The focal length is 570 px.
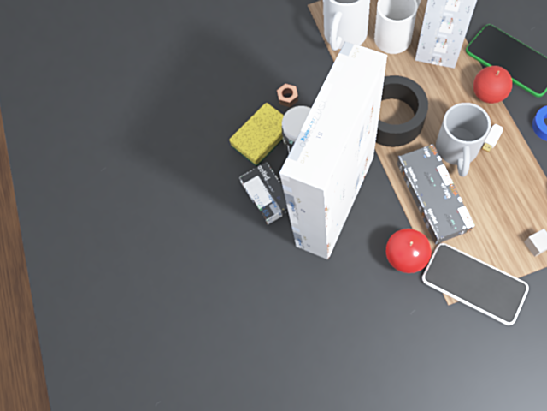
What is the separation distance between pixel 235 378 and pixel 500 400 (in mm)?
375

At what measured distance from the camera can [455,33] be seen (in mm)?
899

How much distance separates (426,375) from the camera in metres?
0.808

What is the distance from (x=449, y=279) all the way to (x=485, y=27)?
46.1 centimetres

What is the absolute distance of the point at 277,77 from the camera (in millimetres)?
1010

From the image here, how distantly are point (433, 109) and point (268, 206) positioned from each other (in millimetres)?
326

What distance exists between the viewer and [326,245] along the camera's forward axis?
81.3 cm

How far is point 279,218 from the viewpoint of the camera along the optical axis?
36.04 inches

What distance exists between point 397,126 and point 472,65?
0.674 feet

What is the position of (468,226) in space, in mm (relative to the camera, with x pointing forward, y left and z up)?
(846, -292, -31)

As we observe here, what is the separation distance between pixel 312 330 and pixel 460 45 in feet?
1.681

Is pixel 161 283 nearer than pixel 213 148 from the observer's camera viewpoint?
Yes

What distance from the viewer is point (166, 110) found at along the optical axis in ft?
3.308

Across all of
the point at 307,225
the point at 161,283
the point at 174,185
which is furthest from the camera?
the point at 174,185

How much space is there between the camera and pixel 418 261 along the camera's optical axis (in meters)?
0.814

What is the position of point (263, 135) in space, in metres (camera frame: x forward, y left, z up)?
(0.943, 0.016, 0.114)

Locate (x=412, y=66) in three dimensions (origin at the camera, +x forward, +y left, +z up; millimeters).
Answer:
(989, -241, 242)

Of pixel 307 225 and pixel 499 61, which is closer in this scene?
pixel 307 225

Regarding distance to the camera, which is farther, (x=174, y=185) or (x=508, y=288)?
(x=174, y=185)

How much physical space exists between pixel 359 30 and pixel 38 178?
0.596 meters

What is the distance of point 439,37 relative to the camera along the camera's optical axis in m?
0.917

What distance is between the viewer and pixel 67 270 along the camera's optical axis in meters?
0.921

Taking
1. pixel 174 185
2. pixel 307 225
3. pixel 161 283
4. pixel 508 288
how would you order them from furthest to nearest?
1. pixel 174 185
2. pixel 161 283
3. pixel 508 288
4. pixel 307 225
